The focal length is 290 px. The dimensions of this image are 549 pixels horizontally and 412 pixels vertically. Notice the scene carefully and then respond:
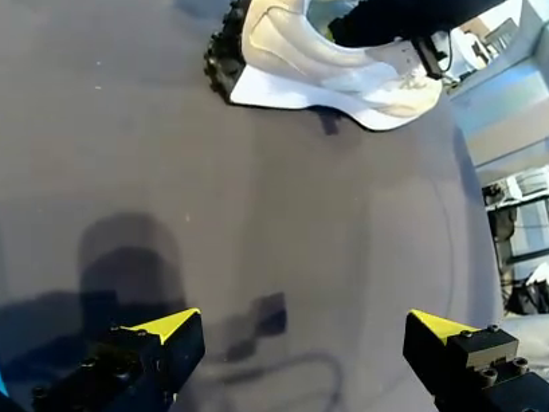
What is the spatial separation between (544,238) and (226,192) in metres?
2.743

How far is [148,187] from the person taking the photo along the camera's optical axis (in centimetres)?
18.3

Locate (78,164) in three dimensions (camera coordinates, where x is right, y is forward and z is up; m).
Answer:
(-0.139, 0.163, 0.028)

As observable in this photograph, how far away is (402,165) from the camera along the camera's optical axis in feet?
1.010

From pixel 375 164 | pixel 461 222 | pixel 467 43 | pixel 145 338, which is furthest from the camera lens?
pixel 467 43

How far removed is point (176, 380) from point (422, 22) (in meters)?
0.239

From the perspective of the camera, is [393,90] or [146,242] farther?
[393,90]

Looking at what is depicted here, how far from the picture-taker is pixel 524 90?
467 mm

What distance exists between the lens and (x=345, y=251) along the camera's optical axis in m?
0.240

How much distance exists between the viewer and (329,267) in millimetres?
230

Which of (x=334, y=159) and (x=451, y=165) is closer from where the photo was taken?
(x=334, y=159)

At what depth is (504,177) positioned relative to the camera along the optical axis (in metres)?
0.661

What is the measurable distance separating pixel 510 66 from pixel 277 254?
0.844 m

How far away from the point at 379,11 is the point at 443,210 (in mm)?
267

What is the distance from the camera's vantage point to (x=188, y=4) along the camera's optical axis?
9.29 inches

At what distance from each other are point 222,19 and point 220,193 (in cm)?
19.2

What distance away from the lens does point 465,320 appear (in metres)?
0.300

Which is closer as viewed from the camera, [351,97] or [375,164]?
[351,97]

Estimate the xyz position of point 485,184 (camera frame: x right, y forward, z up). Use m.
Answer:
(0.680, 0.736, 0.071)

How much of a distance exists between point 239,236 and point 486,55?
2.757 meters

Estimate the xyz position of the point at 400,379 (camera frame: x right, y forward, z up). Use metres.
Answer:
(0.124, 0.231, -0.180)

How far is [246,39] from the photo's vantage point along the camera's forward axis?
0.174 meters

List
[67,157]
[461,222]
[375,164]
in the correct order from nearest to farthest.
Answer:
[67,157] < [375,164] < [461,222]
